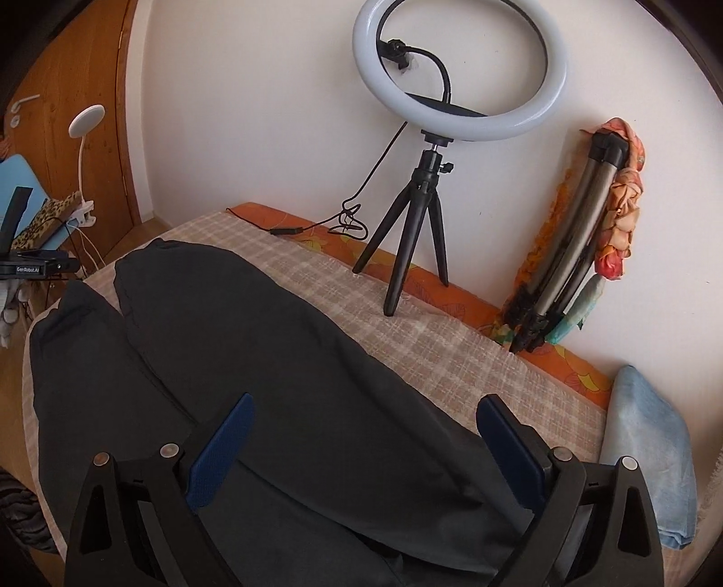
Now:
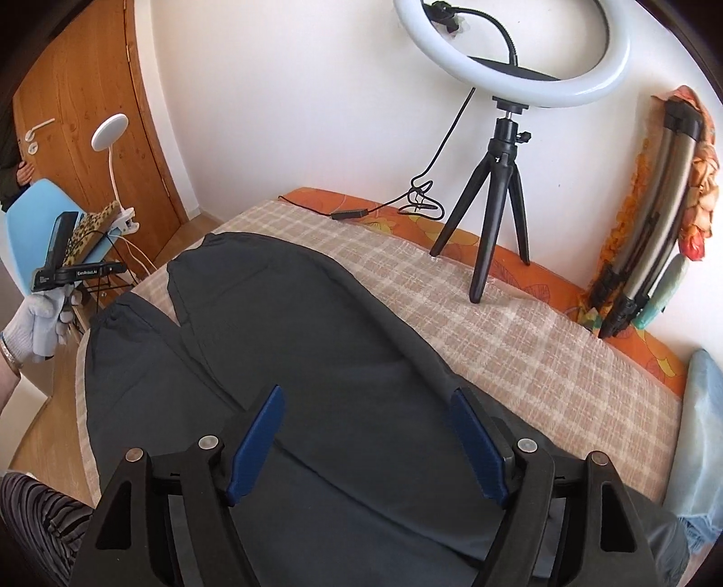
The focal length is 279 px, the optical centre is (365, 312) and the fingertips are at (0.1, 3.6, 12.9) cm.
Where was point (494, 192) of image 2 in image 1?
[412, 216]
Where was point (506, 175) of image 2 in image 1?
[424, 201]
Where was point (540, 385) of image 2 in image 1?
[445, 390]
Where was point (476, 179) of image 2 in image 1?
[397, 204]
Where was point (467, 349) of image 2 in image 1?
[375, 355]
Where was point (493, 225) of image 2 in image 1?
[408, 246]
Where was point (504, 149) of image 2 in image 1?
[425, 177]
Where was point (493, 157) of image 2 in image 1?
[416, 185]
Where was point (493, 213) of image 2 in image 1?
[409, 235]
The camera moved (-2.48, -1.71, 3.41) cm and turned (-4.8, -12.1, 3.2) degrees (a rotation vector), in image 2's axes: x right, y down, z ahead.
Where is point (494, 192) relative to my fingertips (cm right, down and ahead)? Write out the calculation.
In image 1: (412, 216)
Lens distortion: too large to triangulate
Depth by eye ≈ 24.6 cm
Right of the camera ≈ 13.3 cm
Down from the camera ≈ -12.5 cm
Offset = (right, down, depth) - fingertips = (13.3, -12.5, 24.6) - (0.1, 3.6, 12.9) = (13.2, -16.1, 11.7) cm
Between the fingers? no
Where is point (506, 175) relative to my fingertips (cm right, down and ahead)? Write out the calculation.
In image 1: (424, 201)
Lens distortion: too large to triangulate
Depth by eye ≈ 23.4 cm
Right of the camera ≈ 14.5 cm
Down from the camera ≈ -14.2 cm
Offset = (right, down, depth) - fingertips = (14.5, -14.2, 23.4) - (0.1, 3.6, 12.9) = (14.4, -17.8, 10.5) cm
Between the fingers? no
